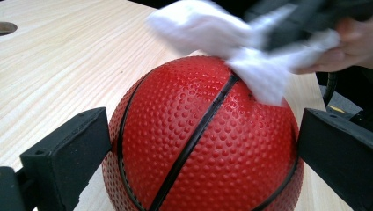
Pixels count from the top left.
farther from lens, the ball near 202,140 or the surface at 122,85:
the surface at 122,85
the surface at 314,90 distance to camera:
320mm
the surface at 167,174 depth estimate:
71mm
